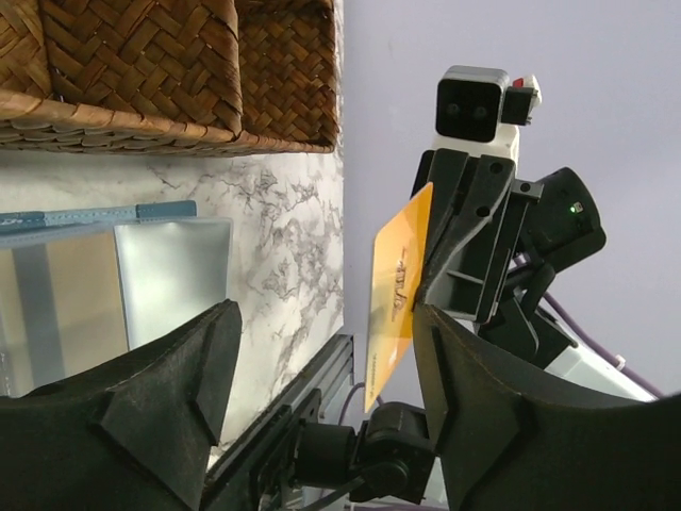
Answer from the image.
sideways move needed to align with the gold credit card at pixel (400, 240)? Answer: right: 30 mm
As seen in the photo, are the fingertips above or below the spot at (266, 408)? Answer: above
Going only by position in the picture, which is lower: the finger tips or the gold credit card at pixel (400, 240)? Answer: the finger tips
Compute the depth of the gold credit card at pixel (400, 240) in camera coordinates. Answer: approx. 172 mm
